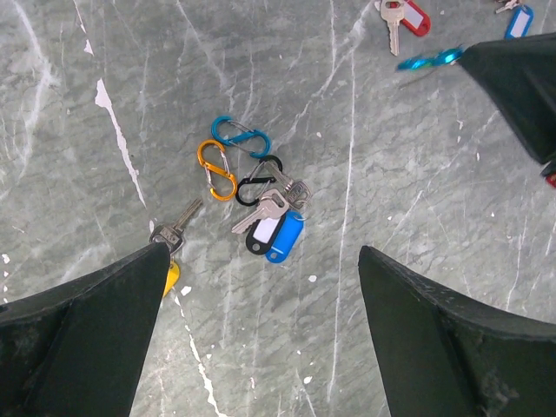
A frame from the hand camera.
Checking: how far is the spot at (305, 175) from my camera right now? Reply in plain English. I'd estimate 30.7 cm.
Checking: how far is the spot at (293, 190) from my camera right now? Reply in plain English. I'd estimate 30.1 cm.
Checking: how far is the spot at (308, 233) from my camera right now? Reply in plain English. I'd estimate 31.0 cm.
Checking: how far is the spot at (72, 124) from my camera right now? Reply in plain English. I'd estimate 25.1 cm.
